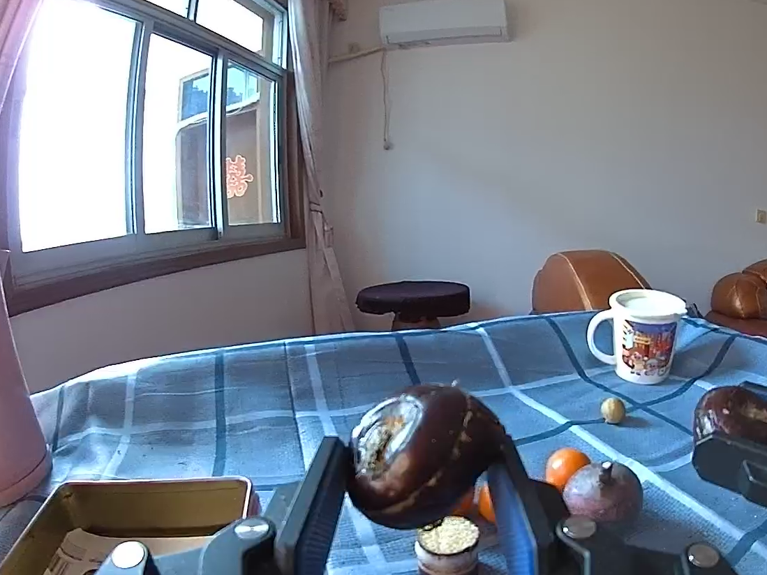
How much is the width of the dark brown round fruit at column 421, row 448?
Close to 4.1 centimetres.
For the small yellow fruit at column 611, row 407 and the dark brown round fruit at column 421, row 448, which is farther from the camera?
The small yellow fruit, it's more distant.
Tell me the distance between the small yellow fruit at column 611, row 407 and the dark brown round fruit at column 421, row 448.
Roughly 33.9 centimetres.
